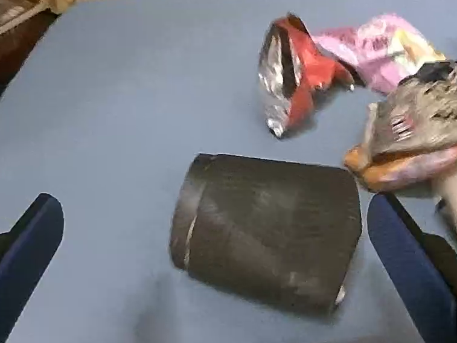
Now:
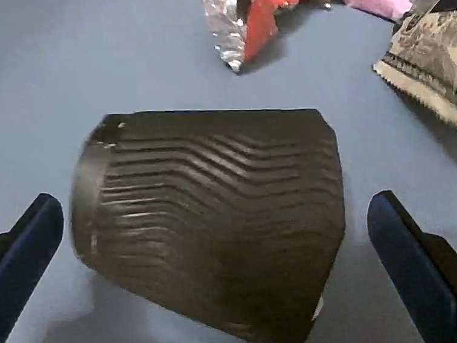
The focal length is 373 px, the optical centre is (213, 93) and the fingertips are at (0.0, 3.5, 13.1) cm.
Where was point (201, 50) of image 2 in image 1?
[249, 115]
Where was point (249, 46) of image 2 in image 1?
[291, 118]
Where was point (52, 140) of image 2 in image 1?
[120, 176]
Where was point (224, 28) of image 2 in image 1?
[270, 101]
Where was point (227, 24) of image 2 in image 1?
[273, 98]
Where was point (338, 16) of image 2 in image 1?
[360, 96]
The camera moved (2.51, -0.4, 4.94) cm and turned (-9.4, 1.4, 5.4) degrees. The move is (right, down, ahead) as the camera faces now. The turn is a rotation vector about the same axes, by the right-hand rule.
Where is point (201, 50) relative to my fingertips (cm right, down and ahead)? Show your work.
In image 1: (249, 115)
Lens distortion: small
With the camera's turn undone = (249, 115) rotated by (9.4, -1.4, -5.4) degrees = (239, 51)
Parallax in x = 239 - 201 = 38 px
Pixels from centre = 239 - 213 = 26 px
Depth = (focal length * move right - pixels from centre * move ahead) / parallax = (373 * 2.51 - 26 * 4.94) / 38 = (936.23 - 128.44) / 38 = 807.79 / 38 = 21.3 cm
Right of the camera = (x - centre x) * depth / focal length = (201 - 213) * 21.3 / 373 = -0.7 cm
Down from the camera = (y - centre y) * depth / focal length = (50 - 93) * 21.3 / 373 = -2.5 cm
From the fingertips = (right, down, depth) - fingertips = (-0.7, -2.5, 21.3) - (0.0, 3.5, 13.1) = (-0.7, -6.0, 8.2) cm
Between the fingers? no
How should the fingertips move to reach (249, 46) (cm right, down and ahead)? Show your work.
In image 1: (291, 118)
Lens distortion: small
With the camera's turn undone = (291, 118) rotated by (9.4, -1.4, -5.4) degrees = (281, 50)
Parallax in x = 281 - 249 = 32 px
Pixels from centre = 281 - 213 = 68 px
Depth = (focal length * move right - pixels from centre * move ahead) / parallax = (373 * 2.51 - 68 * 4.94) / 32 = (936.23 - 335.92) / 32 = 600.31 / 32 = 18.8 cm
Right of the camera = (x - centre x) * depth / focal length = (249 - 213) * 18.8 / 373 = 1.8 cm
Down from the camera = (y - centre y) * depth / focal length = (46 - 93) * 18.8 / 373 = -2.4 cm
From the fingertips = (right, down, depth) - fingertips = (1.8, -2.4, 18.8) - (0.0, 3.5, 13.1) = (1.8, -5.9, 5.7) cm
Between the fingers? no
